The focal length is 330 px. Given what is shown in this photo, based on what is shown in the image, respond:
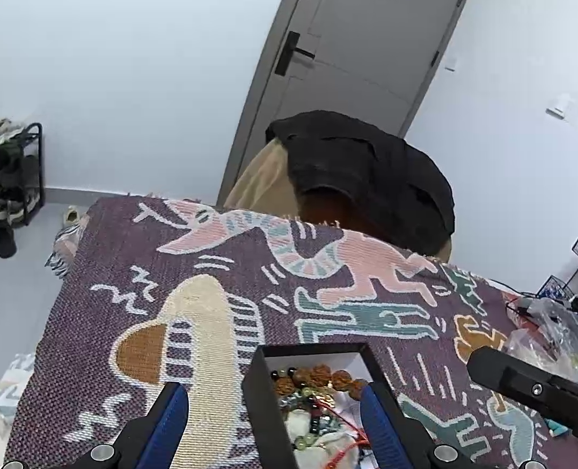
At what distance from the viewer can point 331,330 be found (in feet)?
1.17

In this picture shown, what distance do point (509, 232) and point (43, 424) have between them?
1.34 meters

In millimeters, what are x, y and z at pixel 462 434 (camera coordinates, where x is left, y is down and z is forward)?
(-202, 212, 283)

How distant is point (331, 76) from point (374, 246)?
51.00 inches

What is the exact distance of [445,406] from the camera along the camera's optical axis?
31.2 centimetres

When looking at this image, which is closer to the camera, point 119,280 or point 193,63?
point 119,280

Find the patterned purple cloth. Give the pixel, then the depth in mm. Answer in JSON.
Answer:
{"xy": [141, 272], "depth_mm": 331}

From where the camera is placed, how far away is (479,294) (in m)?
0.57

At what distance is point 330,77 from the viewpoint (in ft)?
4.99

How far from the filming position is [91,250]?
1.051 ft

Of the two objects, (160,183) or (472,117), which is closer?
(472,117)

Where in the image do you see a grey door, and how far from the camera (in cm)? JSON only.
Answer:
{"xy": [372, 36], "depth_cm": 141.6}

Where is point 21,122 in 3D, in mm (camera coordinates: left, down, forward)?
(1332, -671, 1216)

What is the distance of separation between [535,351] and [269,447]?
0.52 m

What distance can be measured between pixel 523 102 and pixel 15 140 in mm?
2195

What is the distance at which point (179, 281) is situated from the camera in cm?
34.0

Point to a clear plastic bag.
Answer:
[560,341]

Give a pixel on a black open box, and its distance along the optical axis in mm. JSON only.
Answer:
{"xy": [270, 443], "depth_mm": 193}

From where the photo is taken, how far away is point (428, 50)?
1.49 metres

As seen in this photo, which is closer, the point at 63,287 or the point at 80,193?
the point at 63,287

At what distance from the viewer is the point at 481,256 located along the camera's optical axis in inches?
45.04
